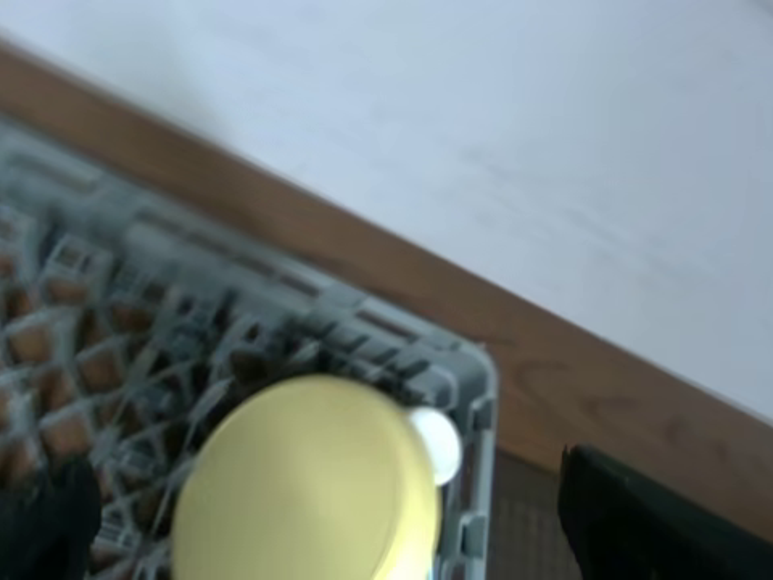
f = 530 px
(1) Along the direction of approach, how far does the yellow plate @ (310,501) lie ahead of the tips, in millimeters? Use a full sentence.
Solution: The fingertips would draw even with the yellow plate @ (310,501) after a forward move of 153 millimeters.
